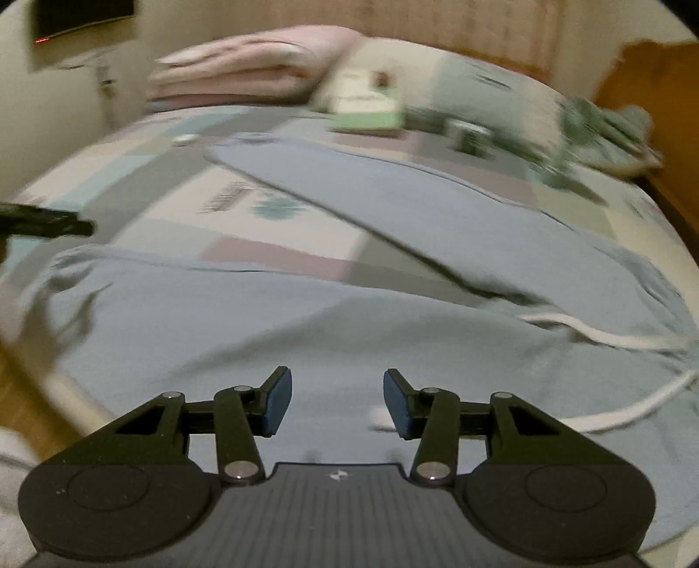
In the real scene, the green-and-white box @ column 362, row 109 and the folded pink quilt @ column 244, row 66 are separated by 0.523m, point to point.
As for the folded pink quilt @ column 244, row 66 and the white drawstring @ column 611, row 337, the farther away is the folded pink quilt.
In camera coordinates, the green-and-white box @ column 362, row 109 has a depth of 0.671m.
